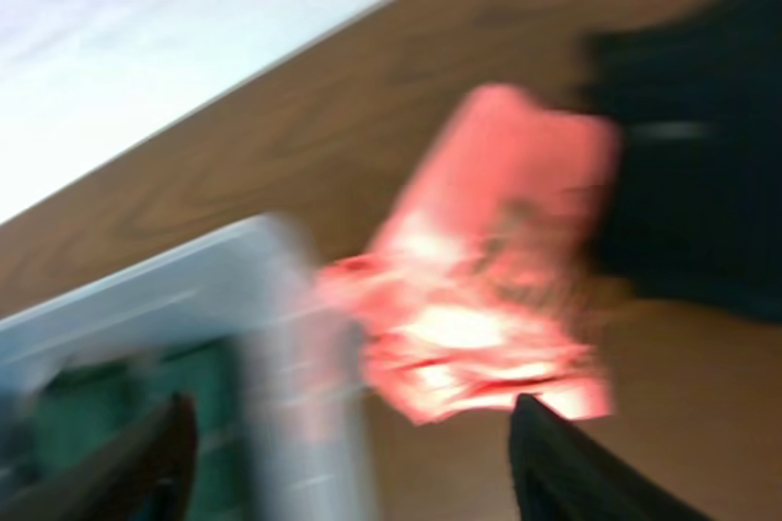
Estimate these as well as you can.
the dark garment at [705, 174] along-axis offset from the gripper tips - 21.6cm.
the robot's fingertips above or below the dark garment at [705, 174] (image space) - Below.
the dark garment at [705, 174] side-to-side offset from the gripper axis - Right: 21.8cm.
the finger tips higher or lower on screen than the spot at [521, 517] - Higher.
